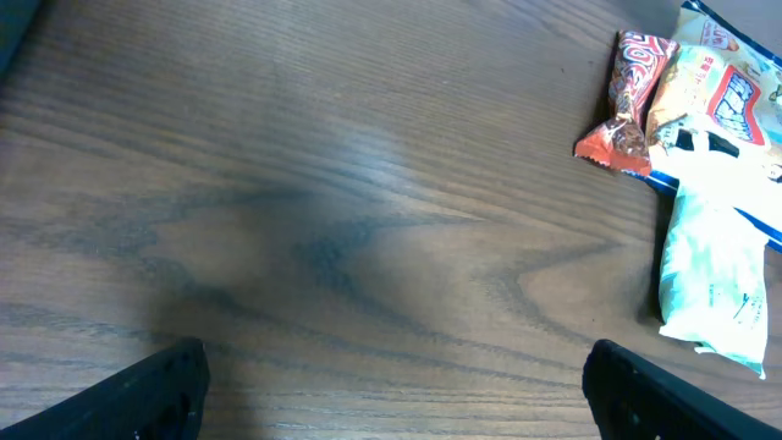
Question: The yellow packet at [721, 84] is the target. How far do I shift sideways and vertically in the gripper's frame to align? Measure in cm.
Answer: 28.2 cm right, 2.9 cm up.

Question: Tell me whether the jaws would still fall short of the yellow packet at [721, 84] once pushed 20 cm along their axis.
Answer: Yep.

